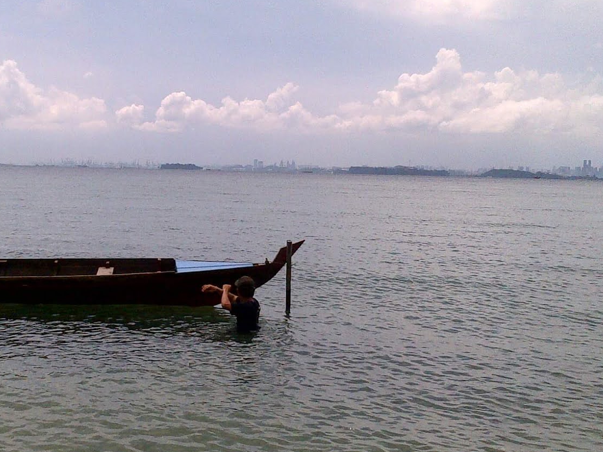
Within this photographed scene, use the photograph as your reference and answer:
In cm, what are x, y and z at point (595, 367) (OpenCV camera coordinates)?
(939, 460, 2305)

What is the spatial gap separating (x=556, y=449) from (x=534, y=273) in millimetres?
31313

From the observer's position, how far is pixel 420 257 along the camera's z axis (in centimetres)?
5213

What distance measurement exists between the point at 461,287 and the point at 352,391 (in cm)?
2091

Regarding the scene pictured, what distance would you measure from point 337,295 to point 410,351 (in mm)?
10834

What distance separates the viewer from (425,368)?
21.7m

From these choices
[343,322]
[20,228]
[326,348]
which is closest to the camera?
[326,348]

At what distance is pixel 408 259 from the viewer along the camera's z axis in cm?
5060

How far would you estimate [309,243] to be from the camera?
60.0m

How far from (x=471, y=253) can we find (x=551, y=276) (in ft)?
40.1

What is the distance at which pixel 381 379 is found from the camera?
20212 mm

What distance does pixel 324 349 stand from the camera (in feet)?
77.4

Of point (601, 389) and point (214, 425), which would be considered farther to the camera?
point (601, 389)

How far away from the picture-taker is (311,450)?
14705 mm

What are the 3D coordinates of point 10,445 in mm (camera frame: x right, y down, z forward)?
(-6119, 4643, 13749)

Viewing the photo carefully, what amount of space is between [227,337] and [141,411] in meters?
7.94

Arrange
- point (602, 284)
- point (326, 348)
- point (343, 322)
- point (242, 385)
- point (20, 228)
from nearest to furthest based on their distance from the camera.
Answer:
1. point (242, 385)
2. point (326, 348)
3. point (343, 322)
4. point (602, 284)
5. point (20, 228)

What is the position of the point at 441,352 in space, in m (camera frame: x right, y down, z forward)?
(4.72, 4.34, 23.85)

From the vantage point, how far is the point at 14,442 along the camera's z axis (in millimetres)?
13932

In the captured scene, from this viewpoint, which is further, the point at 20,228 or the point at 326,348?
the point at 20,228

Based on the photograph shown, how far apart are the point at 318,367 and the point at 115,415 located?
7.33 meters

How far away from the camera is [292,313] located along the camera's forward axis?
2932 cm
